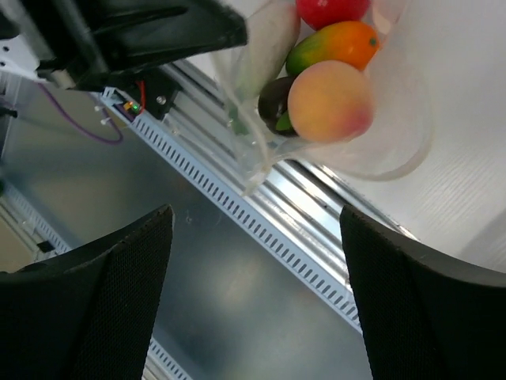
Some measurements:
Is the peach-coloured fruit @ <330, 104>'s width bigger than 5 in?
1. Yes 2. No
2
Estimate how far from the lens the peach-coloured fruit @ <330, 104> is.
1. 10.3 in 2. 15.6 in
1
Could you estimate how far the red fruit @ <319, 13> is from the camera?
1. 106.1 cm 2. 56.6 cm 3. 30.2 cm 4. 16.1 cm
3
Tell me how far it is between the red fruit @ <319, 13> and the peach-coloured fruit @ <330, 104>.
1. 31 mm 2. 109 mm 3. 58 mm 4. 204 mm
2
